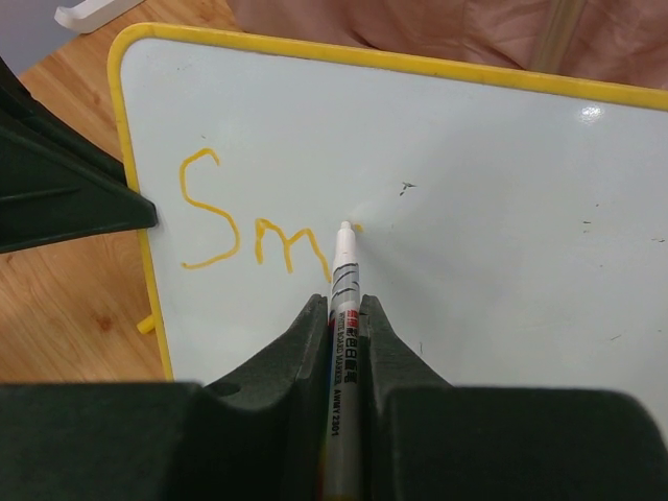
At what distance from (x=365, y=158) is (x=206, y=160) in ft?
0.239

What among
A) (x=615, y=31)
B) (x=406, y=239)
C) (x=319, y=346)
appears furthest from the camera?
(x=615, y=31)

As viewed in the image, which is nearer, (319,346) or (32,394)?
(32,394)

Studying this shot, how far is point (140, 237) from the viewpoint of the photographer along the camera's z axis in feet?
0.781

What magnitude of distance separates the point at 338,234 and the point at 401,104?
0.057 metres

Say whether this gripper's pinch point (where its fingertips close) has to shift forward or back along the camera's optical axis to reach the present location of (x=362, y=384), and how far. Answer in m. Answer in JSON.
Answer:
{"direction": "back", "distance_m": 0.048}

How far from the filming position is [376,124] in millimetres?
178

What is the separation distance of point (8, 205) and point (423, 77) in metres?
0.193

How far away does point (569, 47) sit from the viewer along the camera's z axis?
1.032 ft

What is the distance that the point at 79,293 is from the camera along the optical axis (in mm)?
421

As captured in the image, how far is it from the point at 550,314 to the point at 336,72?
0.136 metres

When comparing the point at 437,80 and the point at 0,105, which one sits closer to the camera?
the point at 437,80

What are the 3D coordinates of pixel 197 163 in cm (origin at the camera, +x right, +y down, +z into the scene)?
(-6.1, -3.9, 20.6)

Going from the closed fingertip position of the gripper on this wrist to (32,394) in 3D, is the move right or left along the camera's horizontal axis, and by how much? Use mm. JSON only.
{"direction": "left", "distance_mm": 28}

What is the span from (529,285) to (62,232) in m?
0.219

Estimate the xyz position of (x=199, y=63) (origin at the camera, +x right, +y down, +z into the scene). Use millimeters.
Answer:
(-54, -76, 184)

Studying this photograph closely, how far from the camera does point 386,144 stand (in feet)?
0.593

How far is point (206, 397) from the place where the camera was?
0.135 ft

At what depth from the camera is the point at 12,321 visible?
0.418 metres

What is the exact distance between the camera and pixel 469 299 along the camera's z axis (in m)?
0.201

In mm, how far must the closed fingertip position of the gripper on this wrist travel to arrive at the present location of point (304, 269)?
74

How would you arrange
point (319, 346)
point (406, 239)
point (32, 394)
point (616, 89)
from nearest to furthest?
point (32, 394)
point (319, 346)
point (616, 89)
point (406, 239)

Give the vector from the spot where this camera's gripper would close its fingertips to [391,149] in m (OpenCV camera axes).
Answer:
(0.019, -0.060, 0.032)

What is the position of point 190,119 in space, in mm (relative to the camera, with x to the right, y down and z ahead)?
(-61, -56, 197)

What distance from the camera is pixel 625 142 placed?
150 millimetres

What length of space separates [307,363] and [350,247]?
0.293 feet
